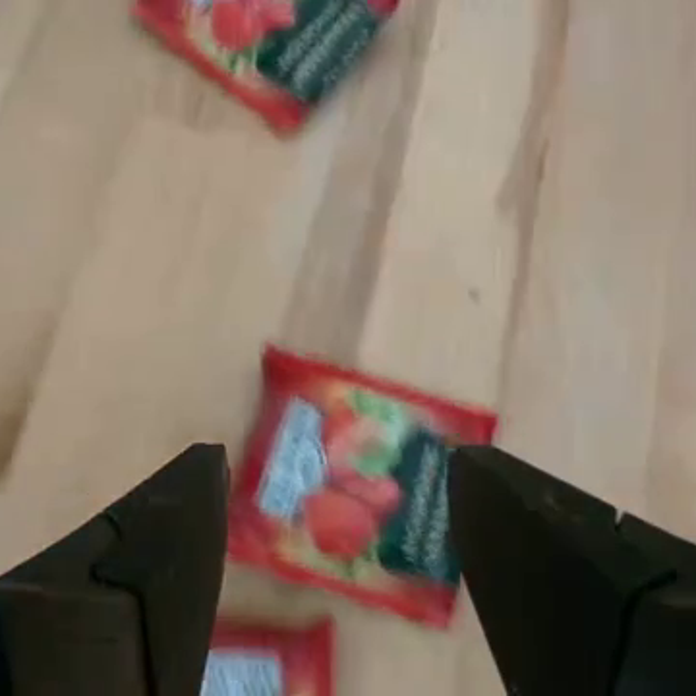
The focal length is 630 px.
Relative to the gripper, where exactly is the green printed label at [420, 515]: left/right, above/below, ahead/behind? 3.1 centimeters to the right, 5.3 centimeters down, 5.8 centimeters forward
